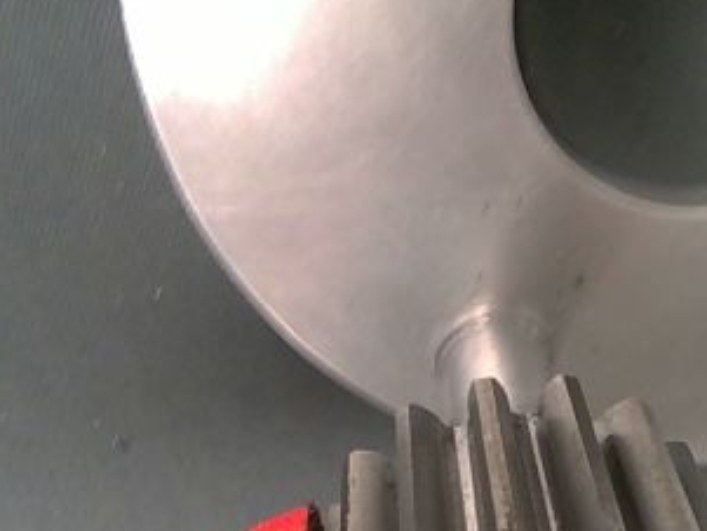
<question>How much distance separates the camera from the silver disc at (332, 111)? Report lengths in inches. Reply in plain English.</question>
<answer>I'd estimate 4.2 in.</answer>
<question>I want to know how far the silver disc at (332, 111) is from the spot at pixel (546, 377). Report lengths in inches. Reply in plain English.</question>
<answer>Estimated: 1.7 in.</answer>
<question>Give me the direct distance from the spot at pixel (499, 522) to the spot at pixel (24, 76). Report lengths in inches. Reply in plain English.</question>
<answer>Roughly 3.1 in in a straight line.</answer>
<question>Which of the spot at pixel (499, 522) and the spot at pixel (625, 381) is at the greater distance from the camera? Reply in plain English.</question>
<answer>I think the spot at pixel (625, 381).</answer>
